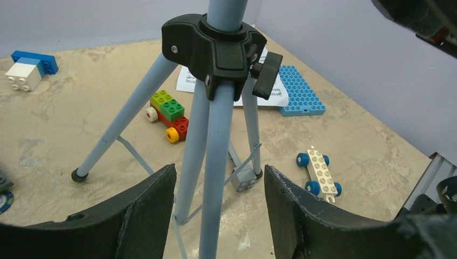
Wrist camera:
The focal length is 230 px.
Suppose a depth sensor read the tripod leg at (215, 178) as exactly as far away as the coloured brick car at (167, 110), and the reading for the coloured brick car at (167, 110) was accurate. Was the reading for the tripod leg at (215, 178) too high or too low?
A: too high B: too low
A: too high
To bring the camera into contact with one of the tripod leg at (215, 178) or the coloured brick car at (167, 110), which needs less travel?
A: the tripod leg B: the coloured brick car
A: the tripod leg
